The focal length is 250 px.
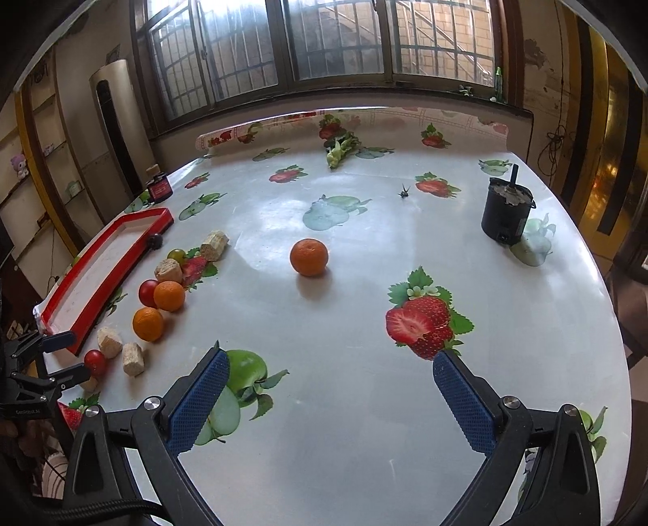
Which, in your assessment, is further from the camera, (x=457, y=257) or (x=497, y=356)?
(x=457, y=257)

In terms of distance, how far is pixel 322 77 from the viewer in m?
1.11

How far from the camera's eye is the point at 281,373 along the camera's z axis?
0.578 feet

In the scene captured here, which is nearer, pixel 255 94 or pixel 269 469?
pixel 269 469

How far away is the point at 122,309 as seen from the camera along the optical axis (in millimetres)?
242

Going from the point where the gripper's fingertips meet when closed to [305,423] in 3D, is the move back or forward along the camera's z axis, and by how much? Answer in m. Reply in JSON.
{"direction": "forward", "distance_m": 0.019}

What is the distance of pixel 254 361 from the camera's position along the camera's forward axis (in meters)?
0.18

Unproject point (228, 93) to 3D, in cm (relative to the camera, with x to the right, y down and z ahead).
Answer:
(-77.1, -140.1, 138.4)

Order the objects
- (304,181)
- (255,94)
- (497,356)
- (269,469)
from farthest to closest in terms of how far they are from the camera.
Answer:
1. (255,94)
2. (304,181)
3. (497,356)
4. (269,469)

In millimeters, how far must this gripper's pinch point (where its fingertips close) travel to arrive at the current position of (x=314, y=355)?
61

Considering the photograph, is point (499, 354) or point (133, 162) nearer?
point (499, 354)

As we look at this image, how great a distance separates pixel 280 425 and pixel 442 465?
0.11m

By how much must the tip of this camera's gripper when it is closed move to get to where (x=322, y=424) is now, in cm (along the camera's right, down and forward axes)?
(-0.6, 6.1, 1.7)

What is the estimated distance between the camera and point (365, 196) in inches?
13.58

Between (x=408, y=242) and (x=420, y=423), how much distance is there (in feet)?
0.61

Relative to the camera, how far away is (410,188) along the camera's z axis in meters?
0.35

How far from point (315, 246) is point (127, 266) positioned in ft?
0.98

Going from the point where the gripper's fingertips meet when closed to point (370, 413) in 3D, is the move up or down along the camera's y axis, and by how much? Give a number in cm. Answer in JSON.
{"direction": "down", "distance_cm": 5.4}

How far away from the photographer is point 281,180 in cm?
42.4

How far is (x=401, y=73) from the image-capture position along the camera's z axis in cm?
96.8

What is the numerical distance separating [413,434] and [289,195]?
0.35 m

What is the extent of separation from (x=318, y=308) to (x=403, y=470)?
0.483 ft

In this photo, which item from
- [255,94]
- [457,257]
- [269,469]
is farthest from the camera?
[255,94]

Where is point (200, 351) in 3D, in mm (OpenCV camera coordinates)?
(-116, 65, 195)

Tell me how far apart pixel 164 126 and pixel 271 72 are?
1.16 meters

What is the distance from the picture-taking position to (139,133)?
4.327 ft

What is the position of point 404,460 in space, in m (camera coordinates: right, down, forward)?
(0.047, 0.115, 0.121)
